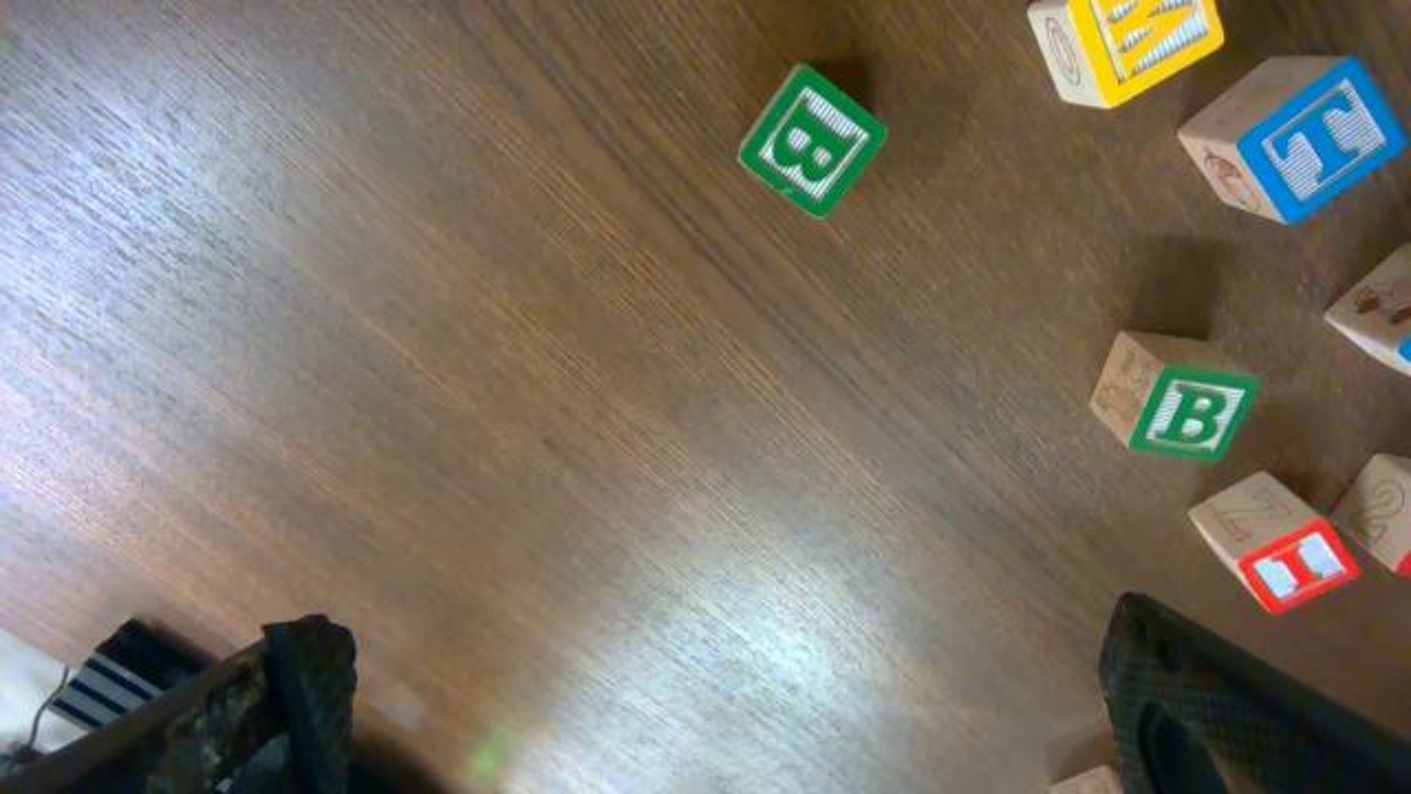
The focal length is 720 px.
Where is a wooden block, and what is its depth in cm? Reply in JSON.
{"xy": [1295, 133], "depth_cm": 18.1}
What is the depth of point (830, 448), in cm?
26.7
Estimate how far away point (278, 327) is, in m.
0.26
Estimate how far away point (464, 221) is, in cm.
24.0
